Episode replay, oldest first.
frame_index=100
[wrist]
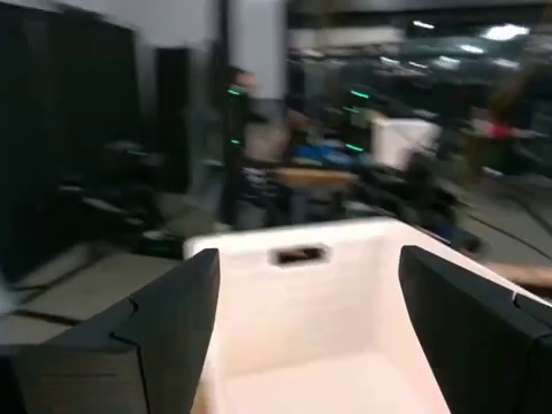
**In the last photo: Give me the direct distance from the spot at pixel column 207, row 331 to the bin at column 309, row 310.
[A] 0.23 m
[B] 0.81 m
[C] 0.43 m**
C

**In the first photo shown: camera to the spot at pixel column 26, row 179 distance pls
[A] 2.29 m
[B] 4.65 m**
A

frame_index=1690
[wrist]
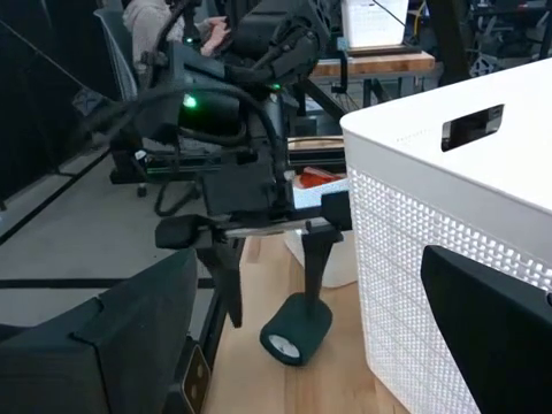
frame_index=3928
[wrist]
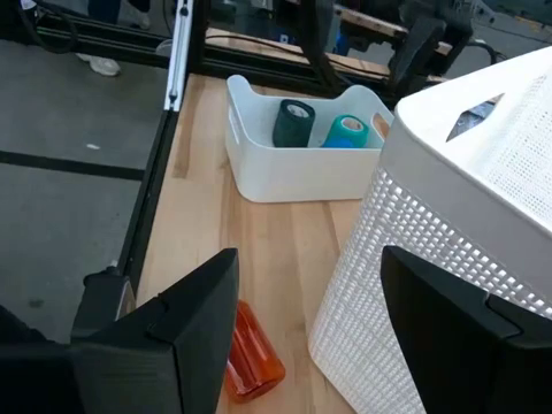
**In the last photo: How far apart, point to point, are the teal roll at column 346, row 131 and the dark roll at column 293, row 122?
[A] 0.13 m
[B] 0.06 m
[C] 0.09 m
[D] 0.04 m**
B

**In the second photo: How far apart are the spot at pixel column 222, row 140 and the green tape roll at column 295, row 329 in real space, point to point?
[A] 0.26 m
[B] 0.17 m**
B

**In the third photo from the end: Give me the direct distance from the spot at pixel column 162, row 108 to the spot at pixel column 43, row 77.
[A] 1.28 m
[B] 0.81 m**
B

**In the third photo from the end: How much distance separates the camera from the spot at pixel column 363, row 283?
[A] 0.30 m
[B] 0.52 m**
B

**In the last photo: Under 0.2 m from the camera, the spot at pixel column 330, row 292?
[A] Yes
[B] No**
B

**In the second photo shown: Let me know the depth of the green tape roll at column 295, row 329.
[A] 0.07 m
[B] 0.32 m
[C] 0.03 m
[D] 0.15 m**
B

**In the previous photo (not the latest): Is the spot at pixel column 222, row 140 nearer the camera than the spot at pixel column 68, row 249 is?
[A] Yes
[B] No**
A

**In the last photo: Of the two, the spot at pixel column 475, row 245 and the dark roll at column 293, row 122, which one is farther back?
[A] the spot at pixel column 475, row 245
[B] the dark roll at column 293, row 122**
B

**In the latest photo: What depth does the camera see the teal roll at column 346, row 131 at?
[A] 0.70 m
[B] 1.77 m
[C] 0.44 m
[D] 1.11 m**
C

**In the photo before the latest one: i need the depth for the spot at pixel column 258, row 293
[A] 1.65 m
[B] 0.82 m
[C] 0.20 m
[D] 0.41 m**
D

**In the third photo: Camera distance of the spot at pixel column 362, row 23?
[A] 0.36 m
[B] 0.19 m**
A

